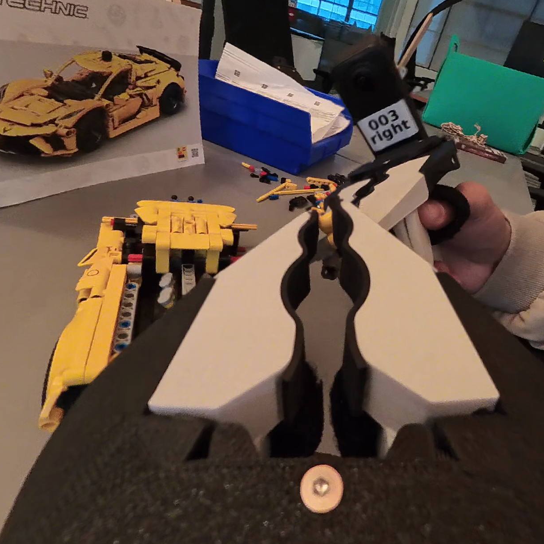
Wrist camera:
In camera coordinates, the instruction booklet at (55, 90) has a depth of 344 mm.
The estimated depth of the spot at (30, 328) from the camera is 261 mm.
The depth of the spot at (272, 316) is 85 mm.
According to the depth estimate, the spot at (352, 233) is 109 mm from the camera.
